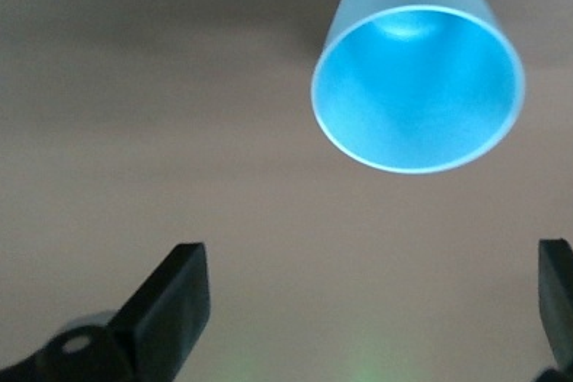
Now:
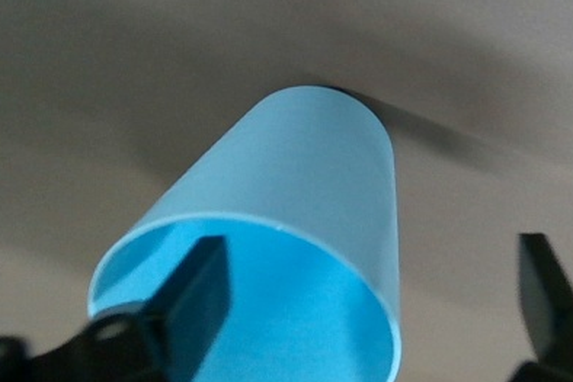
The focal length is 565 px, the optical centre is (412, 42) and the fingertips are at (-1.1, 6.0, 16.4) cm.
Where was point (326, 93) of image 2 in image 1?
out of view
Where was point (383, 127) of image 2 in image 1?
out of view
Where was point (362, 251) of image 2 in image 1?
[472, 7]
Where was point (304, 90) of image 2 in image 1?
out of view
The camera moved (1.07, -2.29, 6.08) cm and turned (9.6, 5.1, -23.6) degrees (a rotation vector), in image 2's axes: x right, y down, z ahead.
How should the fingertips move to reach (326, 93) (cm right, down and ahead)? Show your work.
Same point in image 1: out of view, so can't triangulate
Depth ≈ 18.9 cm
Right of the camera = (x - centre x) · depth / focal length = (326 - 412) · 18.9 / 565 = -2.9 cm
Down from the camera = (y - centre y) · depth / focal length = (93 - 42) · 18.9 / 565 = 1.7 cm
Offset = (right, down, depth) - fingertips = (-2.9, 1.7, 18.9) - (-1.1, 6.0, 16.4) = (-1.8, -4.3, 2.5) cm
Would closing now pinch that exact spot? no
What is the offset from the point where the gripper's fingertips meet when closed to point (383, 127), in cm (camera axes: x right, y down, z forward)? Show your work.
Same point in image 1: out of view, so can't triangulate
Depth ≈ 19.8 cm
Right of the camera = (x - centre x) · depth / focal length = (383 - 412) · 19.8 / 565 = -1.0 cm
Down from the camera = (y - centre y) · depth / focal length = (127 - 42) · 19.8 / 565 = 3.0 cm
Offset = (right, down, depth) - fingertips = (-1.0, 3.0, 19.8) - (-1.1, 6.0, 16.4) = (0.1, -3.0, 3.4) cm
Would closing now pinch that exact spot? no
